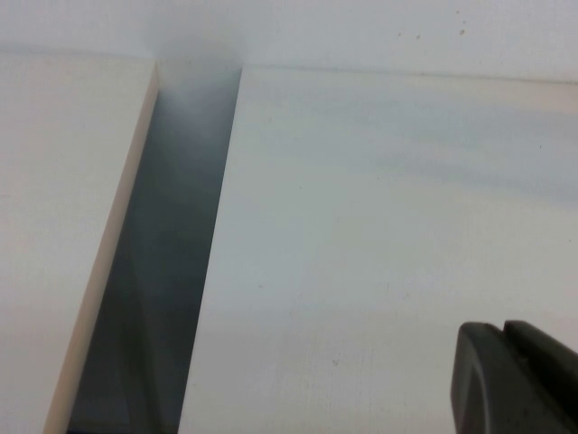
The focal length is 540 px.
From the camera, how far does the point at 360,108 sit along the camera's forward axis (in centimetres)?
50.2

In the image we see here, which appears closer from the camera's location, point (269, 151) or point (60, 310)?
point (60, 310)

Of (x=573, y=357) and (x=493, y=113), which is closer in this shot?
(x=573, y=357)

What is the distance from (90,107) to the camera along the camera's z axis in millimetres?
486

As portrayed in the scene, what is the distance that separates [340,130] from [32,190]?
248mm

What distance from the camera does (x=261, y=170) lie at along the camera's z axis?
0.42m

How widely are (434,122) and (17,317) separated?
1.196 feet

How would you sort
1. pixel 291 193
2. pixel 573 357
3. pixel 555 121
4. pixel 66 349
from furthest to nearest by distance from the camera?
pixel 555 121
pixel 291 193
pixel 66 349
pixel 573 357

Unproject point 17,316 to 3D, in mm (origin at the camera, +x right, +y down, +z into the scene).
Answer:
(-152, 52, 312)

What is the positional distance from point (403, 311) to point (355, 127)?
0.20 m

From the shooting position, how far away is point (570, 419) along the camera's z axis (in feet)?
0.25

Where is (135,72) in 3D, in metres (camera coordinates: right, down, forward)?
(-0.147, -0.149, 0.538)

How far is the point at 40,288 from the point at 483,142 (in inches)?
14.15

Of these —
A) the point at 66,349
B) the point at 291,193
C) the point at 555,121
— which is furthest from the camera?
the point at 555,121

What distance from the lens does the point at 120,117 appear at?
18.74 inches

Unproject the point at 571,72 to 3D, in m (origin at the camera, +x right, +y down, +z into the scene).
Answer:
(0.285, -0.151, 0.548)

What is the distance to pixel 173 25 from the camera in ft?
1.74

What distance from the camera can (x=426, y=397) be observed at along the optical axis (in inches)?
11.04

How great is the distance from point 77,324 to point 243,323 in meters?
0.09

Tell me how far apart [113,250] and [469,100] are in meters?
0.35

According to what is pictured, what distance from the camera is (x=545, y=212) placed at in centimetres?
39.8

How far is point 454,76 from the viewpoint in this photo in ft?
1.82

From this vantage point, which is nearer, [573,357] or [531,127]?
[573,357]
